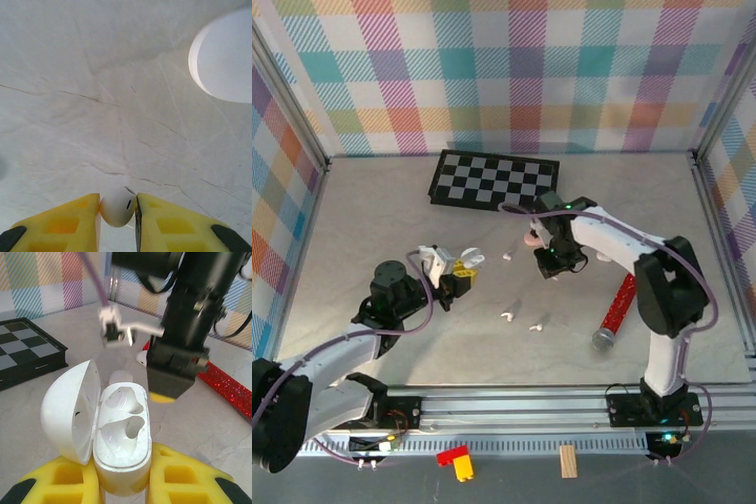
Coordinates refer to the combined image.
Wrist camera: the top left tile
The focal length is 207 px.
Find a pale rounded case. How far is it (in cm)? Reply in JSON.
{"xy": [243, 58], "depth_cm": 8.8}
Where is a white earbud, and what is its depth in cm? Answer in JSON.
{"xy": [117, 206], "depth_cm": 8.2}
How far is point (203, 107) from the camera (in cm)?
12.4
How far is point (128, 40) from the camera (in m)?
0.115
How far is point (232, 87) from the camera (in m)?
0.094
